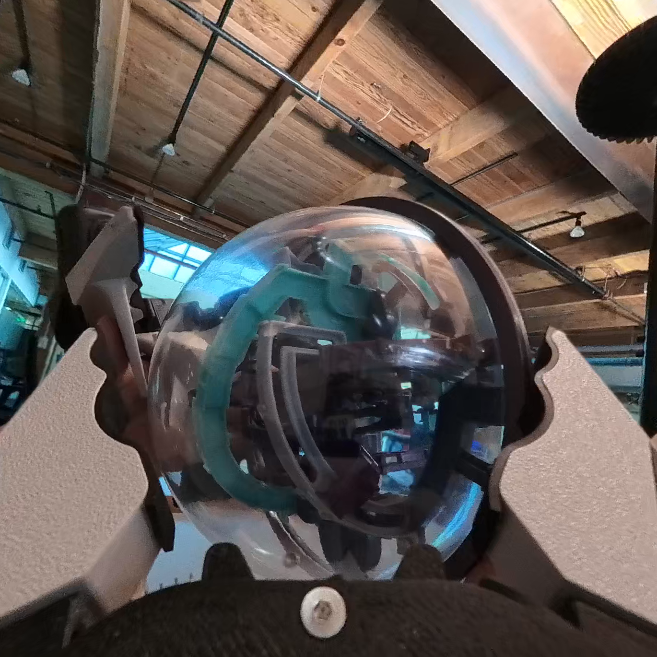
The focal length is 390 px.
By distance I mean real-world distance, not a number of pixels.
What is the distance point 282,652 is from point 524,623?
30 millimetres

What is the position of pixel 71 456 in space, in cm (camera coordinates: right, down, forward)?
(-5.0, 2.5, 7.3)

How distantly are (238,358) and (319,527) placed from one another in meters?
0.06

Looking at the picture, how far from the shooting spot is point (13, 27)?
10.341ft

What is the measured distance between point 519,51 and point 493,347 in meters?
2.34

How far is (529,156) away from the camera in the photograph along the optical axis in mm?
3540

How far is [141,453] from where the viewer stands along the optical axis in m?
0.07

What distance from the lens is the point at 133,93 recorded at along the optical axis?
12.155 ft

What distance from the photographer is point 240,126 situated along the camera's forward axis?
386.7 centimetres

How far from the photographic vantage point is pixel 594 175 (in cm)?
350.9

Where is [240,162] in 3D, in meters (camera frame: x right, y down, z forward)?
(-0.886, -1.649, 3.926)

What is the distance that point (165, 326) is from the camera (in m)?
0.14

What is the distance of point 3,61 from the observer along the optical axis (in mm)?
3544

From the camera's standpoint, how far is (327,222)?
0.13 meters

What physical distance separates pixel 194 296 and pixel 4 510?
0.08 meters

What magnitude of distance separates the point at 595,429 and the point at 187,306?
12.0cm

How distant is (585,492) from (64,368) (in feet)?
0.39

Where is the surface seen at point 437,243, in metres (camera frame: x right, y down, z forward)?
(0.036, -0.028, 0.130)
